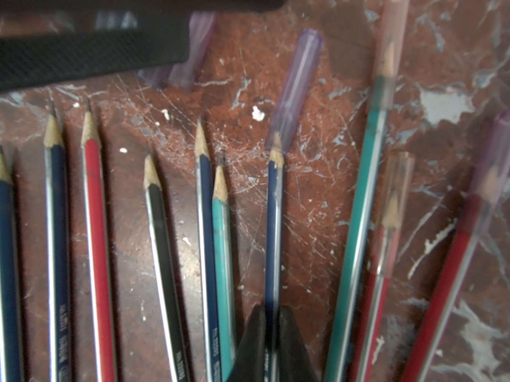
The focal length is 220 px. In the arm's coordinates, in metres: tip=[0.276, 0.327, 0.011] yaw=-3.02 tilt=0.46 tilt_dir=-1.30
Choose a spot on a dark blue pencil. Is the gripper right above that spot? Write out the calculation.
Dark blue pencil: at (274, 231)
Where the gripper would land: (272, 315)
Gap right in the image ≈ 0.001 m
Gap up in the image ≈ 0.034 m
Image right, in the arm's axes = (cos(yaw), sin(yaw)) = (cos(-3.02), sin(-3.02)) = (-0.993, -0.121)
Image up, in the arm's axes = (-sin(yaw), cos(yaw)) = (0.121, -0.993)
Move = gap right · image right + gap up · image up = 0.001 · (-0.993, -0.121) + 0.034 · (0.121, -0.993) = (0.003, -0.034) m
Goal = tip + move = (0.276, 0.327) + (0.003, -0.034) = (0.279, 0.293) m
Distance to move = √(0.003² + (-0.034)²) = 0.034 m
Lined up (within 0.02 m)? 0.034 ≥ 0.02, so no
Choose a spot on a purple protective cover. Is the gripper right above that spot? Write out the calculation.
Purple protective cover: at (294, 89)
Where the gripper would land: (272, 315)
Gap right in the image ≈ 0.009 m
Gap up in the image ≈ 0.092 m
Image right, in the arm's axes = (cos(yaw), sin(yaw)) = (cos(-3.02), sin(-3.02)) = (-0.993, -0.121)
Image up, in the arm's axes = (-sin(yaw), cos(yaw)) = (0.121, -0.993)
Move = gap right · image right + gap up · image up = 0.009 · (-0.993, -0.121) + 0.092 · (0.121, -0.993) = (0.002, -0.092) m
Goal = tip + move = (0.276, 0.327) + (0.002, -0.092) = (0.278, 0.235) m
Distance to move = √(0.002² + (-0.092)²) = 0.092 m
Lined up (within 0.02 m)? 0.092 ≥ 0.02, so no
